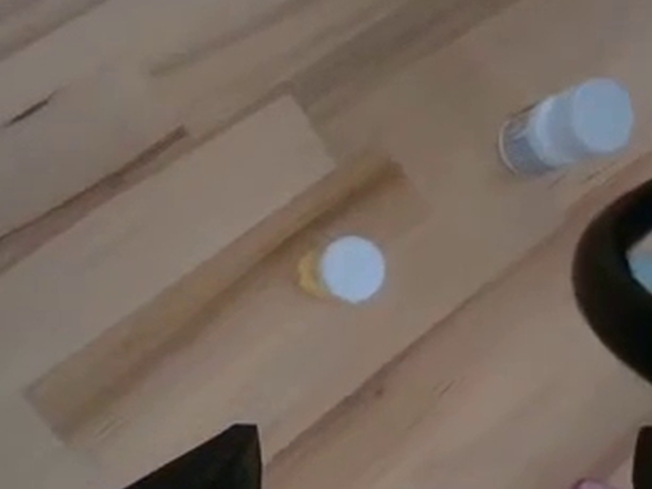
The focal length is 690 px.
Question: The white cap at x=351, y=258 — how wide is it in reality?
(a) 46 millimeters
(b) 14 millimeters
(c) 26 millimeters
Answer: (c)

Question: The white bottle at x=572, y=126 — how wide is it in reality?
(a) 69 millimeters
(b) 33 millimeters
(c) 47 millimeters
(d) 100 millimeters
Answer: (b)

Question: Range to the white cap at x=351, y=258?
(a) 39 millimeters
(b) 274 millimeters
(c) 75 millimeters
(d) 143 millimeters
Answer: (b)

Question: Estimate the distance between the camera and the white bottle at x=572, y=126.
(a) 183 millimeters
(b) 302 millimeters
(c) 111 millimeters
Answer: (b)

